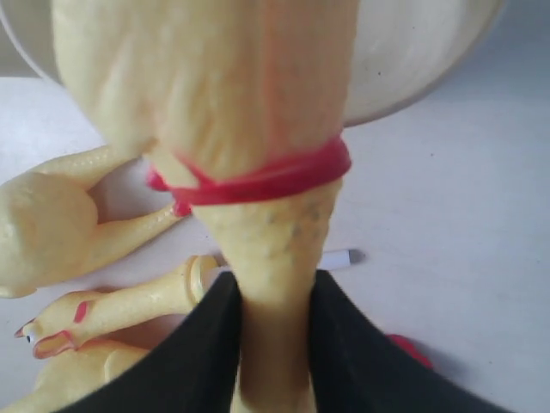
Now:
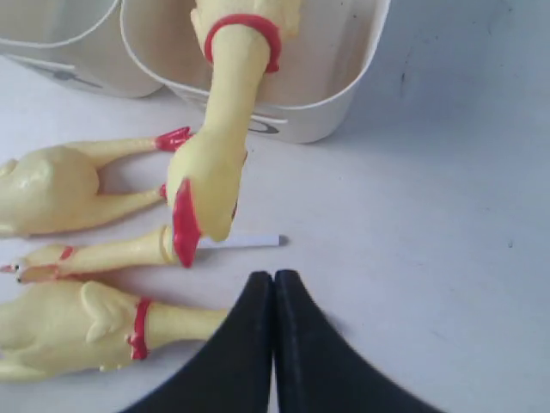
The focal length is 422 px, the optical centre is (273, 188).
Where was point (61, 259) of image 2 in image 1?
[75, 322]
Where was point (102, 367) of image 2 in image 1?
out of view
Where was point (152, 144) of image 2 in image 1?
hidden
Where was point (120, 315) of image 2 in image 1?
hidden
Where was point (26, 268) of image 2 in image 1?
[38, 339]
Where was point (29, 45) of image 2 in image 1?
out of view
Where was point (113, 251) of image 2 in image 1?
[134, 303]
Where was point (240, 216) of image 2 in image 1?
hidden
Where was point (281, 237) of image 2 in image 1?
[352, 252]
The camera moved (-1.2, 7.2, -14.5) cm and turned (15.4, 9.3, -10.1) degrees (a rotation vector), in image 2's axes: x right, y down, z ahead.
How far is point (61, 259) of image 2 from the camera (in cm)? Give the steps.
In image 1: (75, 322)
Lens distortion: small
Without the rotation = (75, 322) rotated by (-15.4, -9.3, 10.1) degrees = (-89, 430)
Parallax in y = 430 - 259 = 171 px
Pixels from centre = 430 - 188 = 242 px
Depth = (focal length * move down - pixels from centre * move ahead) / parallax = (422 * 7.2 - 242 * (-14.5)) / 171 = (3038.4 - (-3509)) / 171 = 6547.4 / 171 = 38.3 cm
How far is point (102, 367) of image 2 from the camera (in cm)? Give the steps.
In image 1: out of view, so can't triangulate
Estimated depth: about 37.2 cm
